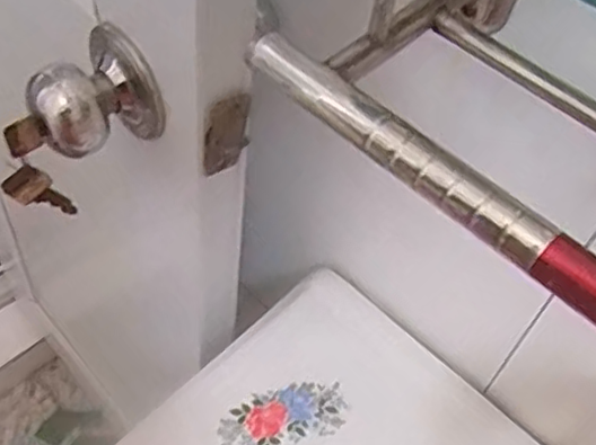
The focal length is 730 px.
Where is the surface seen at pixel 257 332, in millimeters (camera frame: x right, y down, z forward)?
(-31, 85, 556)

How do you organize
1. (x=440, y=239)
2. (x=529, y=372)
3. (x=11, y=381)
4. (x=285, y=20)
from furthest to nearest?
(x=11, y=381) > (x=440, y=239) > (x=529, y=372) > (x=285, y=20)

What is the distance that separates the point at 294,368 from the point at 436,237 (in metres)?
0.145

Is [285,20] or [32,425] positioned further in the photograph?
[32,425]

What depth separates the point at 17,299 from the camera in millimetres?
1225

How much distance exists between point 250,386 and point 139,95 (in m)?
0.228

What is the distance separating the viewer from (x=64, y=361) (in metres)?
1.264

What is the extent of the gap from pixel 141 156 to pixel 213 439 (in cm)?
77.8

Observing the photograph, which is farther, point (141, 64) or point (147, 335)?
point (147, 335)

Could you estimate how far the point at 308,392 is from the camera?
529 mm

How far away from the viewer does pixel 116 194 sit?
1.223 meters

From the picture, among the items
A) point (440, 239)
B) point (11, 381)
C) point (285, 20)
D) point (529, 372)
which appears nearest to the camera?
point (285, 20)

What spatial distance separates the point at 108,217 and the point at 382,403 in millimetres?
815

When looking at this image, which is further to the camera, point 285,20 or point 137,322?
point 137,322

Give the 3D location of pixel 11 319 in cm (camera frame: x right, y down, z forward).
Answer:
(-48.6, 16.5, 121.9)

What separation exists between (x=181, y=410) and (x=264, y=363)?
0.070 m

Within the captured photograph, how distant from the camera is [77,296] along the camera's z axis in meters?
1.250

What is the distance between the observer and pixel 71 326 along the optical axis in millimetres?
1258

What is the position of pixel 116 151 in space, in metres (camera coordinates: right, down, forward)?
(-0.297, -0.117, 1.187)

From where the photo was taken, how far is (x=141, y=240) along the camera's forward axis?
1.266 metres

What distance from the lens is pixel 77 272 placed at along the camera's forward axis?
124.1cm

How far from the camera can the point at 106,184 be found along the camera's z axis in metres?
1.210

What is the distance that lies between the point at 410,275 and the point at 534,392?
5.07 inches
